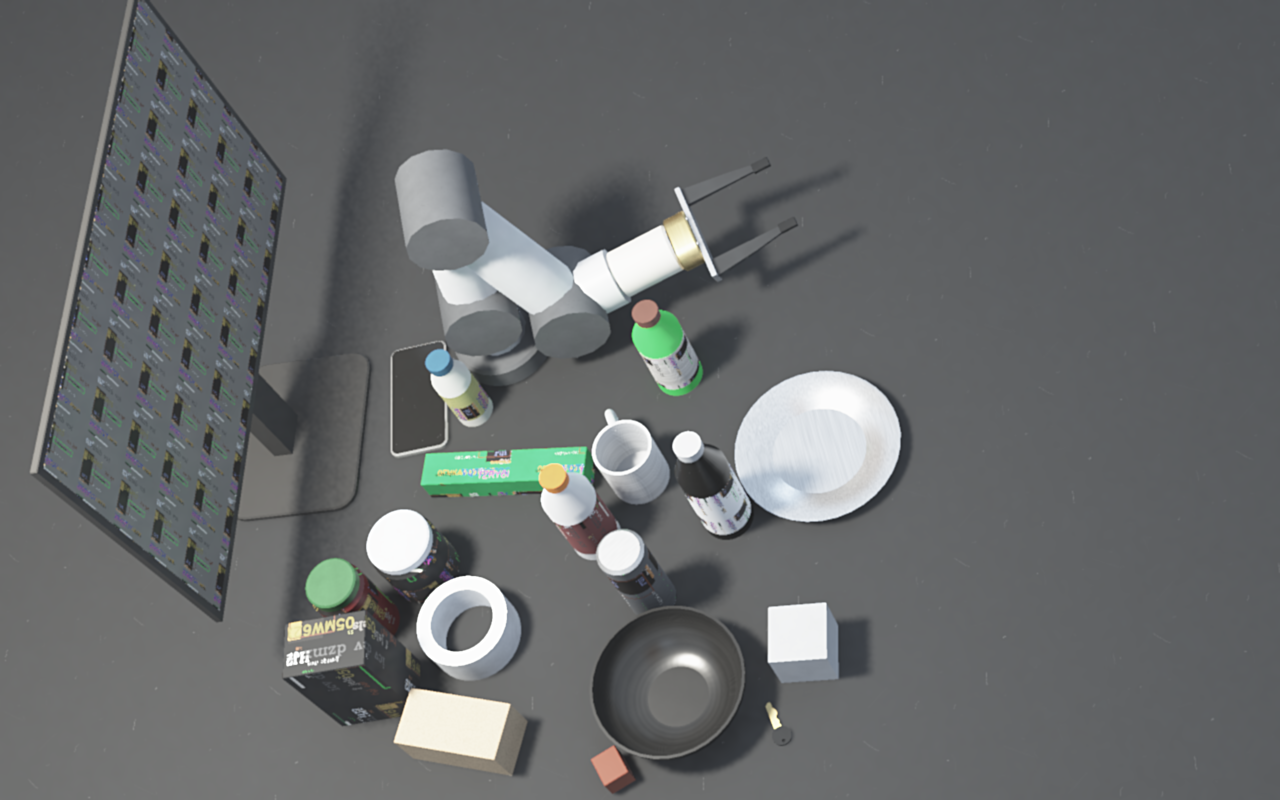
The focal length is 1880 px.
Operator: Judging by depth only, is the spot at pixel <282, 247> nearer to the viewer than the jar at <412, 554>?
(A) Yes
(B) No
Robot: (B)
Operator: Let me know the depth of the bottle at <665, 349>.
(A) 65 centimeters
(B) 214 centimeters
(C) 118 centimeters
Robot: (B)
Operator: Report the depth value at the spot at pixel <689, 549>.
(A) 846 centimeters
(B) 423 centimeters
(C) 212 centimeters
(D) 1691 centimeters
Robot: (C)
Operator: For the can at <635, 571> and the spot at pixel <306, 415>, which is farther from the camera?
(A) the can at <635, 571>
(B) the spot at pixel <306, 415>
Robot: (B)
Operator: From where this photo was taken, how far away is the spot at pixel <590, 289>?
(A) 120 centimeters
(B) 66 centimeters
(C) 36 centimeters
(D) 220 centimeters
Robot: (D)
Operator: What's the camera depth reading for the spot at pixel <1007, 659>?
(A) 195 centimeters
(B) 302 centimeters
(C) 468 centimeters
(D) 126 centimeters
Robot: (A)
